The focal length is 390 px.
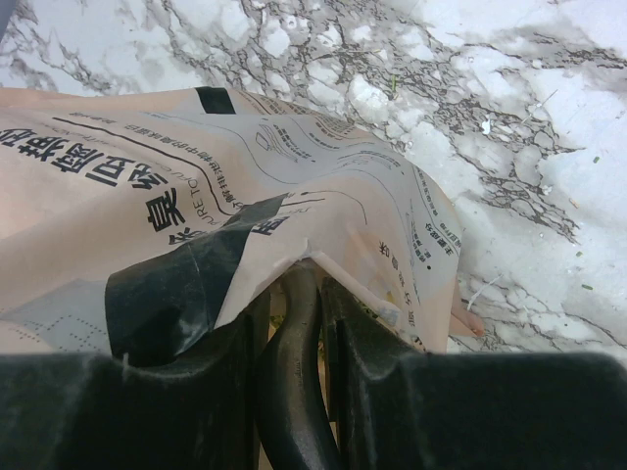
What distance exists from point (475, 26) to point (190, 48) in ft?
0.753

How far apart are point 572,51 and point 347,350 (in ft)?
0.835

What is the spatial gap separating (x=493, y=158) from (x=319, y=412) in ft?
0.731

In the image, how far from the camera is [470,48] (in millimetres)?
253

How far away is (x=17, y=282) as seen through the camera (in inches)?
3.76

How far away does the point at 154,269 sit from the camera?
0.354ft

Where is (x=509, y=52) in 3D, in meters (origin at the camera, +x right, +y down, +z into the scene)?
(0.125, -0.119, 0.245)

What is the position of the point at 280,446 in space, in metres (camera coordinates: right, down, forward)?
(-0.007, 0.044, 0.081)

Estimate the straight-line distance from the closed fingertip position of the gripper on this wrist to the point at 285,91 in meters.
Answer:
0.204

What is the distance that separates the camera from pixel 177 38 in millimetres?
335

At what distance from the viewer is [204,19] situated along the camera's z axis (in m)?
0.324

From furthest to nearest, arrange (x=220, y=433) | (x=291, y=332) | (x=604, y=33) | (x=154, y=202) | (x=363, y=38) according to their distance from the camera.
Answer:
(x=363, y=38) > (x=604, y=33) > (x=154, y=202) > (x=291, y=332) > (x=220, y=433)

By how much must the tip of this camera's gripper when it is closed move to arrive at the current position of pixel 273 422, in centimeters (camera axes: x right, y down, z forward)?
(-0.2, 2.2, -6.5)

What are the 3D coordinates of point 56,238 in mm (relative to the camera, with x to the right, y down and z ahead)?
(-71, 0, 104)

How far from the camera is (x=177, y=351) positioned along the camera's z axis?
8.3cm

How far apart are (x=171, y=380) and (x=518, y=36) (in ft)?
0.939

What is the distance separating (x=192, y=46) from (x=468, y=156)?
0.811 ft

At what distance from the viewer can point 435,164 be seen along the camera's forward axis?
0.876 feet

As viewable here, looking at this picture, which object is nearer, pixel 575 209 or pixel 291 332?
pixel 291 332

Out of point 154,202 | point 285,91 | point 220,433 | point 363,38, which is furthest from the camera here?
point 285,91

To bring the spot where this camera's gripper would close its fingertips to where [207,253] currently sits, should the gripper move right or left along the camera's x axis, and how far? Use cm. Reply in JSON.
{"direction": "left", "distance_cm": 2.5}

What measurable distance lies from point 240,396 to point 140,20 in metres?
0.381

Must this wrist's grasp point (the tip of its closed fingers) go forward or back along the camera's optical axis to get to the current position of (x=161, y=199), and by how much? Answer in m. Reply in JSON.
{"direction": "back", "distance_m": 0.021}

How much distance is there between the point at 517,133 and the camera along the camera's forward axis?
247mm

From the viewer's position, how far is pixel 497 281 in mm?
259

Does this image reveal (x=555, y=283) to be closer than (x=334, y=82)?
Yes

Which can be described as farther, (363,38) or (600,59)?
(363,38)
